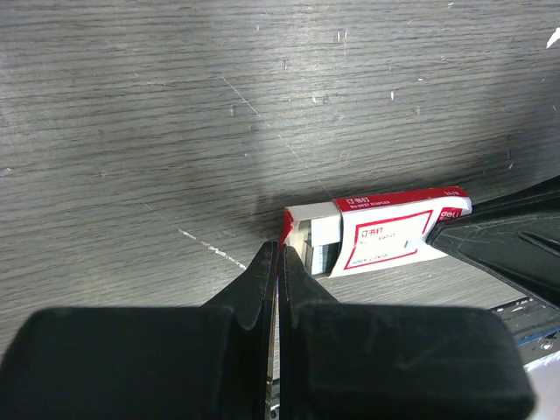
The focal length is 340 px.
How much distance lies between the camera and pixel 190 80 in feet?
0.364

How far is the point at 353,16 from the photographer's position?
11.7 centimetres

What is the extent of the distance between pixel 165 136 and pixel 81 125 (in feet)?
0.084

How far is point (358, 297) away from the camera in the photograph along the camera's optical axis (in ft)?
0.660

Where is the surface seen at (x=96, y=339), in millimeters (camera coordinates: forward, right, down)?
(32, -17, 12)

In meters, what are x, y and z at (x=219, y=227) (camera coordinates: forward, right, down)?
(0.144, -0.026, 0.007)

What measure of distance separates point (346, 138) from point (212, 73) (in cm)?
6.0

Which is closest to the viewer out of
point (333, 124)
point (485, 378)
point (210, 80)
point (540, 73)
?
point (485, 378)

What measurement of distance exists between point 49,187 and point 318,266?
0.358 feet

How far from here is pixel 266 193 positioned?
14.3 cm

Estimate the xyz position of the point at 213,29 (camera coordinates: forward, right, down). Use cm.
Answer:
(10.6, -2.1, -5.7)

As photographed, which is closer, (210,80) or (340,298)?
(210,80)

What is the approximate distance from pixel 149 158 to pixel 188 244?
41mm

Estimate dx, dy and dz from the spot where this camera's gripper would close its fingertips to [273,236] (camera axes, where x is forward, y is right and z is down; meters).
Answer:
(0.007, -0.001, -0.005)

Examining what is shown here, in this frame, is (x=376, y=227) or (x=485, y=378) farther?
(x=376, y=227)

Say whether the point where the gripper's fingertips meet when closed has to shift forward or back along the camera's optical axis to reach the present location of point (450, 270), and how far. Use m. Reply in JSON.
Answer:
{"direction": "forward", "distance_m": 0.069}

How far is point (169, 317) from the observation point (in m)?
0.033

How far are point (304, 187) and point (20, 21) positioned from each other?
106 millimetres

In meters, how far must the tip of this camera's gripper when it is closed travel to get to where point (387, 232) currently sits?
0.051

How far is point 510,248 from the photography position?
15.5 cm

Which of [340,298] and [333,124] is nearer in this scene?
[333,124]

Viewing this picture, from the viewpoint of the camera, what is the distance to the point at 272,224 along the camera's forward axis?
0.500 ft

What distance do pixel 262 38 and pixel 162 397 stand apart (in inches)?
4.33

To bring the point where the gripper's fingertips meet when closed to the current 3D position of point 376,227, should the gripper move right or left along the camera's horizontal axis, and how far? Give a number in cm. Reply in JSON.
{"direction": "right", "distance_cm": 4.4}

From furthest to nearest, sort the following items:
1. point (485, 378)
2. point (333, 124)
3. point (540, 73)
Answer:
1. point (540, 73)
2. point (333, 124)
3. point (485, 378)

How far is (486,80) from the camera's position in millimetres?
150

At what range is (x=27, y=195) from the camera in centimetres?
11.3
